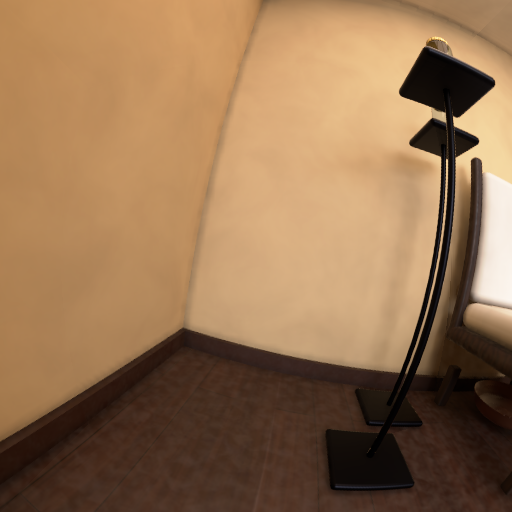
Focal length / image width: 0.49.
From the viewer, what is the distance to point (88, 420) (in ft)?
1.679

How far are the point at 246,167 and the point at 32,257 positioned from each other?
1.015 metres

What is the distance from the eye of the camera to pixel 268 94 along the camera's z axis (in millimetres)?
1149

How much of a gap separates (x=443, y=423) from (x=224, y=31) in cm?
210.0

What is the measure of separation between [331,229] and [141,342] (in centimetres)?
96.0

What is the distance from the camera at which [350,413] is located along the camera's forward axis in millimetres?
838

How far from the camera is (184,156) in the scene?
91.4 centimetres

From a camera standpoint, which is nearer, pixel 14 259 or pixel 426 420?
pixel 14 259

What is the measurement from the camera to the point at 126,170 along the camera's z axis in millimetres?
611

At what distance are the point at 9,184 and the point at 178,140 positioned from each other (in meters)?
0.655

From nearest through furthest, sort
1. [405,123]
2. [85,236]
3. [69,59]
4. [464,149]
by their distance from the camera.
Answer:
[69,59] → [85,236] → [464,149] → [405,123]

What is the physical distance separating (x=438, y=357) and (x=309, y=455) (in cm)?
94.8

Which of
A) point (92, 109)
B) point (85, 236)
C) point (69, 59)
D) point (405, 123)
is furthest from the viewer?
point (405, 123)

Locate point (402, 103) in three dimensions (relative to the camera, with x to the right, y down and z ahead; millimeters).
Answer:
(811, -844, 1025)

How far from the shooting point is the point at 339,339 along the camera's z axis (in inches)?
44.29

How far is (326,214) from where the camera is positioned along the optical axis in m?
1.122

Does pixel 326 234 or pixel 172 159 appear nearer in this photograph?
pixel 172 159

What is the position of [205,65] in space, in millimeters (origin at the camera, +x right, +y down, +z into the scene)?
(-215, -812, 827)

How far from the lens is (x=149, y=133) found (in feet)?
2.163

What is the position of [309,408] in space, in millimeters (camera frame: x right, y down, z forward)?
(217, 619, 862)

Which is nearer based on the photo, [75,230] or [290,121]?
[75,230]

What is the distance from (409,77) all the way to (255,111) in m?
0.830

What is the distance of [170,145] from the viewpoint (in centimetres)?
79.4
